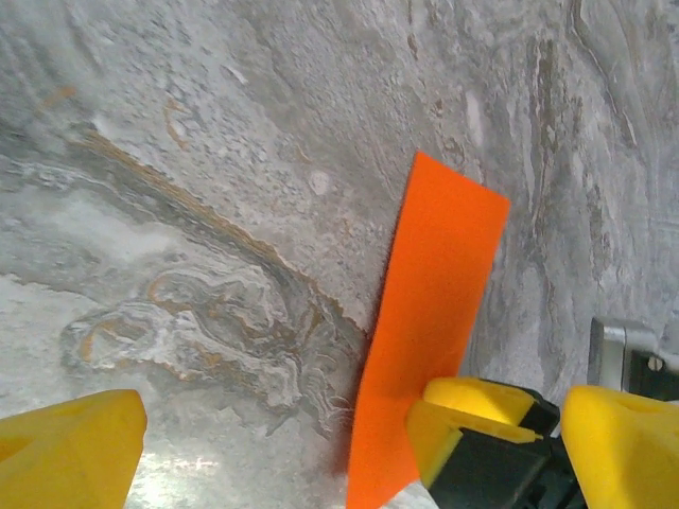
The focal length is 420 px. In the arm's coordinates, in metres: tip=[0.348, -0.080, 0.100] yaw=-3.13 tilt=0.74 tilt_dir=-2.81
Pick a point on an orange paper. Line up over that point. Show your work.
Orange paper: pixel (453, 217)
Where the gripper would land: (201, 308)
Offset right in the image ≈ 0.150 m
Offset up in the image ≈ 0.020 m
Image right, in the arm's axes = (cos(yaw), sin(yaw)) = (cos(-3.13), sin(-3.13)) = (-1.000, -0.012)
Image up, in the arm's axes = (-sin(yaw), cos(yaw)) = (0.012, -1.000)
Move = offset right * image right + offset up * image up = 0.150 * (-1.000, -0.012) + 0.020 * (0.012, -1.000) = (-0.150, -0.022) m
New position = tip + move = (0.348, -0.080) + (-0.150, -0.022) = (0.198, -0.102) m
Length of the move = sqrt((-0.150)^2 + (-0.022)^2) = 0.152 m
Lined up before moving (within 0.02 m)? 0.152 >= 0.02, so no
